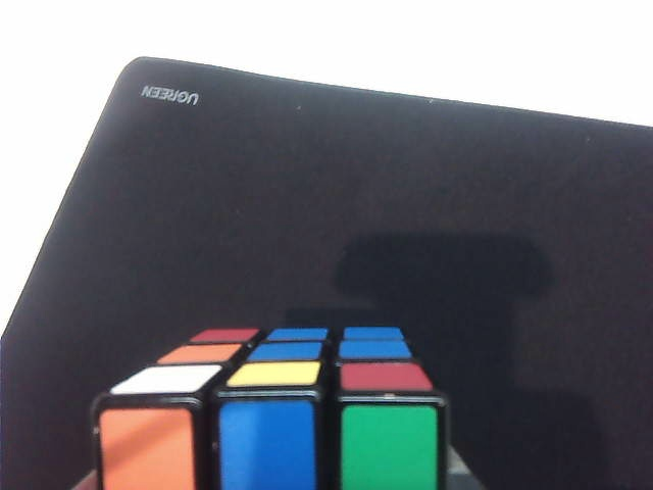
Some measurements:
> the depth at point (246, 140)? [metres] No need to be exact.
approx. 0.23 metres
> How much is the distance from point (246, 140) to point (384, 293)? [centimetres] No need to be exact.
approx. 11 centimetres
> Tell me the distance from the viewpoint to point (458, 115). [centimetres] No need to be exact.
approx. 21 centimetres
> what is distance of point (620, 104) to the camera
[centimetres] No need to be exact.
approx. 19 centimetres
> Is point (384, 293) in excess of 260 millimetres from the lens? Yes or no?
no
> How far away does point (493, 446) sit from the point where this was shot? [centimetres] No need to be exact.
approx. 17 centimetres
